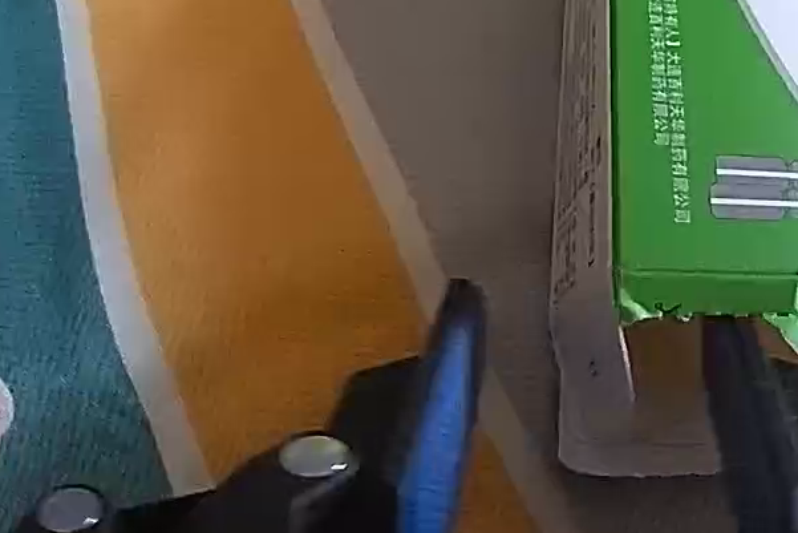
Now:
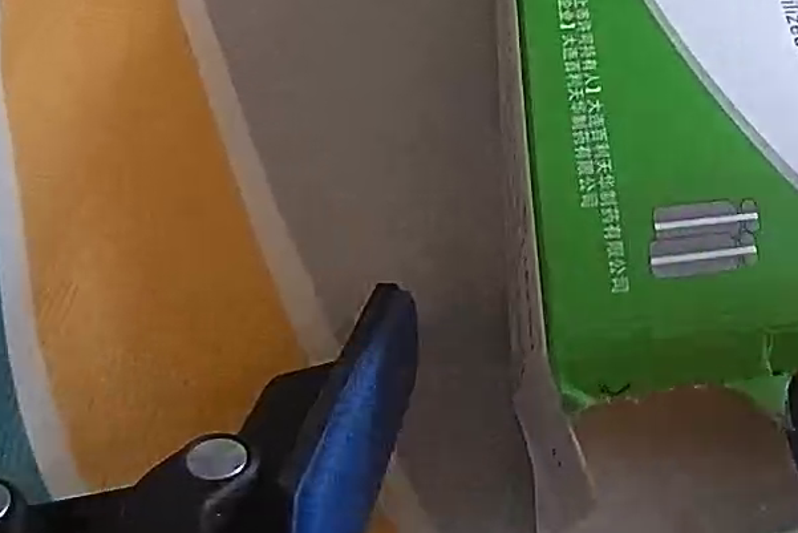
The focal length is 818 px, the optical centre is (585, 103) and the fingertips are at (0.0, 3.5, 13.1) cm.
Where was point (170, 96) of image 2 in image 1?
[255, 2]
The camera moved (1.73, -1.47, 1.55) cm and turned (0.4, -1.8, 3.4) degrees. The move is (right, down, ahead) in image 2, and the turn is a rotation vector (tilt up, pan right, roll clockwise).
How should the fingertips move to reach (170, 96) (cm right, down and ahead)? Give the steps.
Same point in image 1: (255, 2)
Lens distortion: too large to triangulate
Depth by eye ≈ 14.9 cm
Right of the camera ≈ -8.3 cm
Down from the camera ≈ -0.1 cm
From the fingertips = (right, down, depth) − fingertips = (-8.3, -0.1, 14.9) − (0.0, 3.5, 13.1) = (-8.3, -3.6, 1.8) cm
Between the fingers? no
